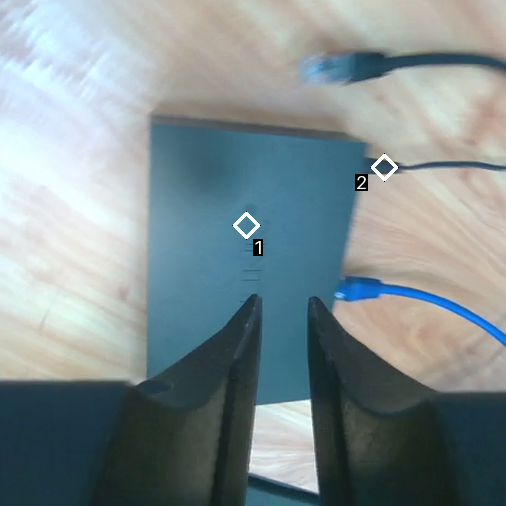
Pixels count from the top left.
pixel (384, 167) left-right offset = Right 5.0cm
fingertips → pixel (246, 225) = 6.1cm
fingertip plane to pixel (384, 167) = 9.1cm
